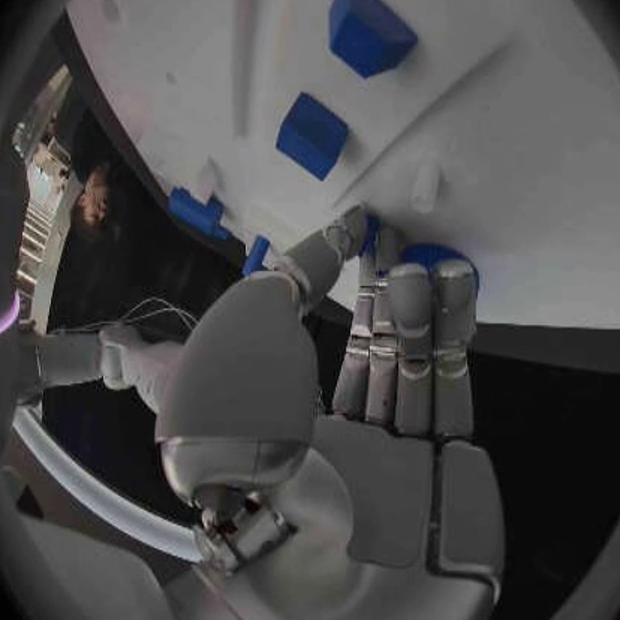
camera to pixel (162, 168) longer than camera to pixel (214, 105)? Yes.
For this image, determine the depth of pixel (240, 110). 7.7 cm.
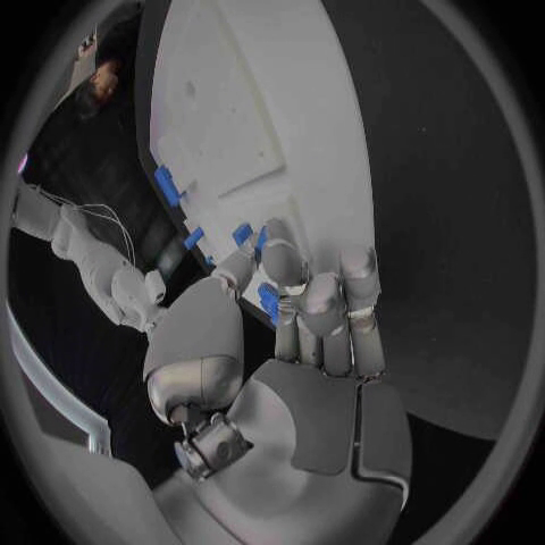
camera to pixel (237, 106) longer than camera to pixel (268, 293)? No.
For this image, determine the depth of pixel (402, 325). 10.4 cm.
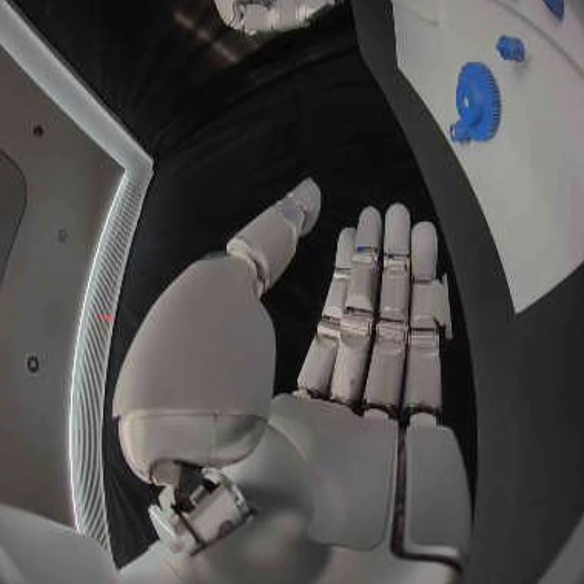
camera to pixel (355, 181) longer than camera to pixel (248, 74)? No.
For this image, determine the depth of pixel (147, 270). 106.2 cm.
